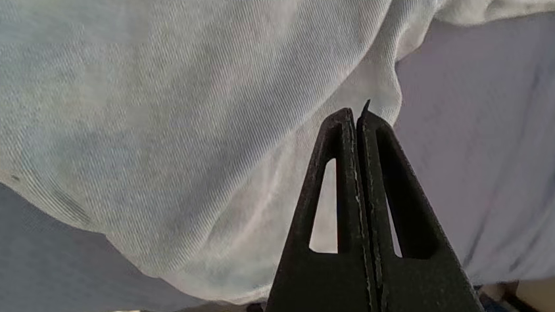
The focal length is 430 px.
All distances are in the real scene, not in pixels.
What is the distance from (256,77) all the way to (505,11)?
226 millimetres

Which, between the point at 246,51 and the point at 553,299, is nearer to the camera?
the point at 246,51

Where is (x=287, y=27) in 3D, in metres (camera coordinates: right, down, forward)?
(0.006, -0.067, 0.220)

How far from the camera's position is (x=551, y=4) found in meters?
0.331

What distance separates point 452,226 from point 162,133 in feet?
1.083

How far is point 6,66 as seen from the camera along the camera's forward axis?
0.626 ft

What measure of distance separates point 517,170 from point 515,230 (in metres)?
0.092

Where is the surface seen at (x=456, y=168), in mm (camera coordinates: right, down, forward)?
(167, 12, 388)

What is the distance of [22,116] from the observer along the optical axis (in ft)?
0.641

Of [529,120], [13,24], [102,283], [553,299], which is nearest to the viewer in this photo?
[13,24]

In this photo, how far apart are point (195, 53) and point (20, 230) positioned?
5.25 inches

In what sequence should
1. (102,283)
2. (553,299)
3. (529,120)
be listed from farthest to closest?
(553,299) > (529,120) > (102,283)

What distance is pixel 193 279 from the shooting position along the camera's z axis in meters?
0.245

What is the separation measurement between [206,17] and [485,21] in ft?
0.777

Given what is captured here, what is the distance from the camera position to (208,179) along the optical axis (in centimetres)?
21.8

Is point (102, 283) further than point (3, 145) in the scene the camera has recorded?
Yes

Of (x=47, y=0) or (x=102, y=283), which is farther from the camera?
(x=102, y=283)

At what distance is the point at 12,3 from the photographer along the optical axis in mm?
189

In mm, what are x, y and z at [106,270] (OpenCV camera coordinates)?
(-102, 69, 271)

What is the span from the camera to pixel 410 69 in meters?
0.318

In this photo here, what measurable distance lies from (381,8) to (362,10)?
0.010m

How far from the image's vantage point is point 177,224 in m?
0.216

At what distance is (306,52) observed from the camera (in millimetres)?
220
